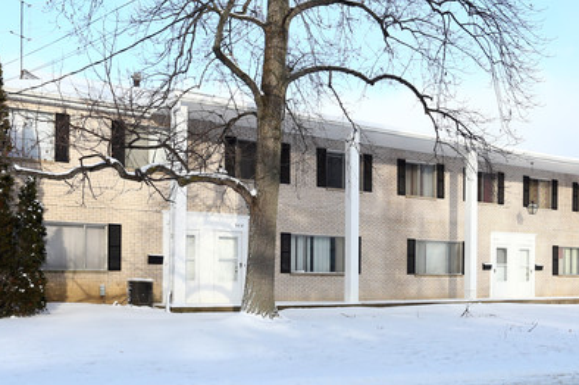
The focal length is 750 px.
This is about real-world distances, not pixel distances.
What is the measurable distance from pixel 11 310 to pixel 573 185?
24006 millimetres

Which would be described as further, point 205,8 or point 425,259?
point 425,259

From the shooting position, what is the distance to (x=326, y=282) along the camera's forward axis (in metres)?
25.1

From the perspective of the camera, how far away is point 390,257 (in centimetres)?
2668

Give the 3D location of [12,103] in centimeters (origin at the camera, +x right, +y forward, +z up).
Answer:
(-725, 2038, 233)

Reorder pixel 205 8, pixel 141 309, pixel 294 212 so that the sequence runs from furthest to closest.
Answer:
pixel 294 212
pixel 141 309
pixel 205 8

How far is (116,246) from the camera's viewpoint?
21648mm

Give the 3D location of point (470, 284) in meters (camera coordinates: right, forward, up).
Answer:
(6.75, 27.59, -3.42)

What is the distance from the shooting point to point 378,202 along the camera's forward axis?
2633 centimetres

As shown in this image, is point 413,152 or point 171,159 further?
point 413,152

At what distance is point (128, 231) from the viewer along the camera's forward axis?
2191 centimetres

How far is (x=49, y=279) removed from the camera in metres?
21.0

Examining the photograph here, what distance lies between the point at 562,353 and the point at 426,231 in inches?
549

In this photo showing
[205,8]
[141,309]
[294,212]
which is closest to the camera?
[205,8]

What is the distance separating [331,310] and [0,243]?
30.3 ft

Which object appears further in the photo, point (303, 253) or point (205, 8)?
point (303, 253)

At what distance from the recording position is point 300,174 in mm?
24480

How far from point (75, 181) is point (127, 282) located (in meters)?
3.18

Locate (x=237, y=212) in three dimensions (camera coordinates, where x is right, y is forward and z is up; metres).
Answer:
(-1.57, 23.07, -0.61)

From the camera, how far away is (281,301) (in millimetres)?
24091

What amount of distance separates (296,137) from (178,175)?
771cm

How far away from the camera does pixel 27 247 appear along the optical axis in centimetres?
1790

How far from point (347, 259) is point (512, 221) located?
29.3ft
